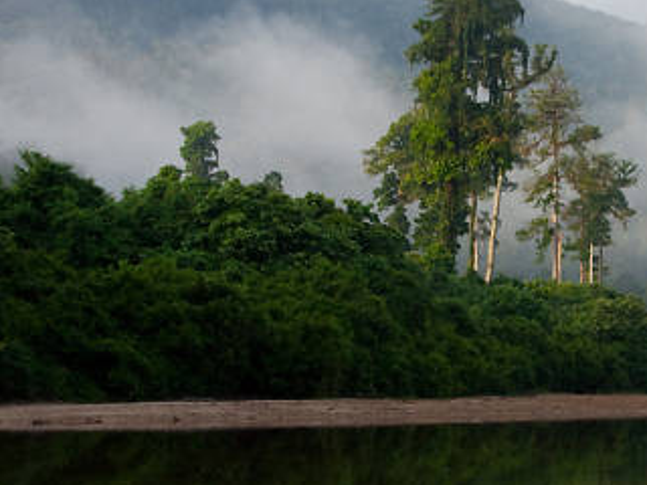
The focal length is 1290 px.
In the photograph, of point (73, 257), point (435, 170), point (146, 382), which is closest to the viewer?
point (146, 382)

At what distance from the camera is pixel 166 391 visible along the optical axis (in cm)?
2848

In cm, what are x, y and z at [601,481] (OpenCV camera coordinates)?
(280, 242, 1304)

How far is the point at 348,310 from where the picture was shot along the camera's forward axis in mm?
35572

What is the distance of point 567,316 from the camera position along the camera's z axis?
174ft

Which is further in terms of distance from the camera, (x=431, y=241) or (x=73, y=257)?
(x=431, y=241)

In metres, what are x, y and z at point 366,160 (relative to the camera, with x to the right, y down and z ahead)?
(2.05, -3.87, 62.08)

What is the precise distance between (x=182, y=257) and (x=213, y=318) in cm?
561

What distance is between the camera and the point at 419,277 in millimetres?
42891

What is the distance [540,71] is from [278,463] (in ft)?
149

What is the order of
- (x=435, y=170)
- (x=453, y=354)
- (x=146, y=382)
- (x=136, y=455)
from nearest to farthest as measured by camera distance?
(x=136, y=455) < (x=146, y=382) < (x=453, y=354) < (x=435, y=170)

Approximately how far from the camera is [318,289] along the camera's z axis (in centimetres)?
3660

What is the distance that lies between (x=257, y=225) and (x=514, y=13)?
956 inches

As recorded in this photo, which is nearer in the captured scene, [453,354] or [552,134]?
[453,354]

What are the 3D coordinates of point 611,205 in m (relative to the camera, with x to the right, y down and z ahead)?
(14.00, -1.78, 63.88)

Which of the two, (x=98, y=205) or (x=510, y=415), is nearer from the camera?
(x=510, y=415)

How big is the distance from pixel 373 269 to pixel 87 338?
1489cm

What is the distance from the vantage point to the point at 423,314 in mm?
41507

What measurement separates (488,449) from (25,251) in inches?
611

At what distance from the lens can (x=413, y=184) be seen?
57.5 meters

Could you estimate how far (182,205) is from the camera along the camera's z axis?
128 feet

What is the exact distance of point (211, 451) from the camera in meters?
16.0

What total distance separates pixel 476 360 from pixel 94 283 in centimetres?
1558
